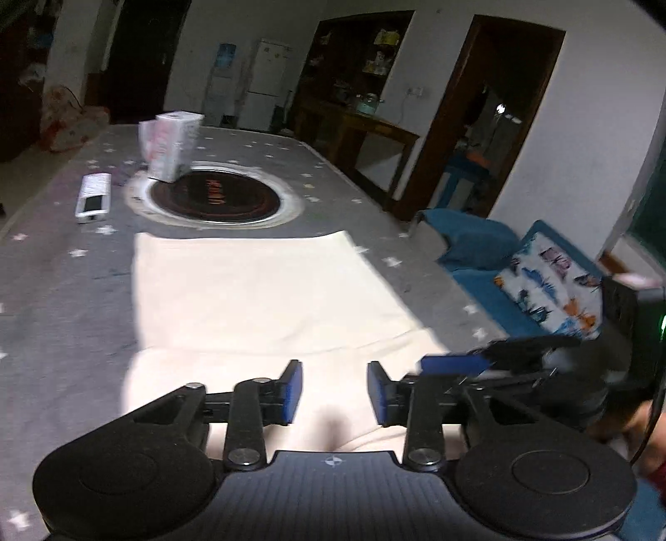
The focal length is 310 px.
Between the point at x=342, y=341 and the round cooktop at x=211, y=195, the more distant from the lens is the round cooktop at x=211, y=195.
The camera is separated from the point at x=148, y=157 by 17.4 inches.
The z-distance from the camera to the point at x=180, y=373 is 7.8 inches.
The image puts the point at x=423, y=93 at a depth of 86.7 inches.
